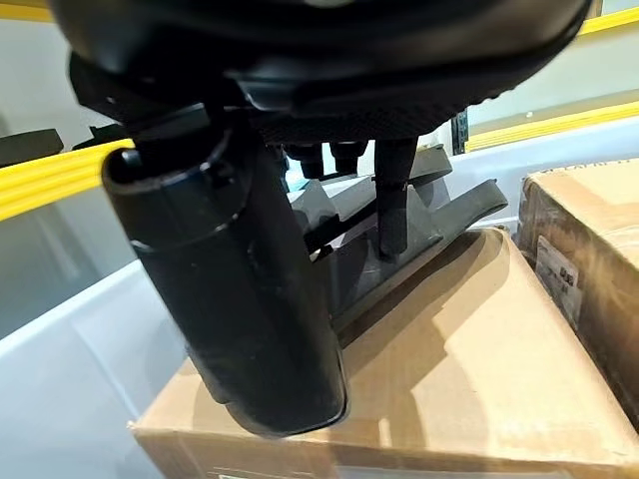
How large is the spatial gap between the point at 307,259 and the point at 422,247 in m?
0.11

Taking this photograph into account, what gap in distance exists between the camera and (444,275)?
0.22m

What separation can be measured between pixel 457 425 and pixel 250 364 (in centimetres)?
11.1

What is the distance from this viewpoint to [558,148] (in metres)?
0.31

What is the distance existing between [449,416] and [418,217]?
3.98 inches

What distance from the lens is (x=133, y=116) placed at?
0.05m

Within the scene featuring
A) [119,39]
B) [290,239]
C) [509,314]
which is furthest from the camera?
[509,314]

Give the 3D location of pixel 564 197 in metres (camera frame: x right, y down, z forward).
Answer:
(0.192, -0.041, 0.236)

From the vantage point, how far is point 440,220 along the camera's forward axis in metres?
0.19

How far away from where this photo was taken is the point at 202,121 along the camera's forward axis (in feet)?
0.17

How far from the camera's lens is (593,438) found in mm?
113

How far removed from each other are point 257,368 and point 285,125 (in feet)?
0.17

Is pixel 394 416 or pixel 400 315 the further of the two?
pixel 400 315

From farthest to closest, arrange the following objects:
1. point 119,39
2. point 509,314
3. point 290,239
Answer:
point 509,314 → point 290,239 → point 119,39

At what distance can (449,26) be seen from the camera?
45 mm

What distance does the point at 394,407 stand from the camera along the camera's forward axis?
0.473ft

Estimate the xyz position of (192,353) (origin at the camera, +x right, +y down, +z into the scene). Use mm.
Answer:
(-28, 23, 67)

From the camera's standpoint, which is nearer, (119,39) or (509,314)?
(119,39)

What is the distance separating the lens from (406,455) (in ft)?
0.42

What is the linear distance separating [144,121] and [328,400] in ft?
0.25

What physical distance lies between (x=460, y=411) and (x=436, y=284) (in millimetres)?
98

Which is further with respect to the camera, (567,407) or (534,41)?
(567,407)

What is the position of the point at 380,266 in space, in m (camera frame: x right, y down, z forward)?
(0.031, 0.009, 0.149)
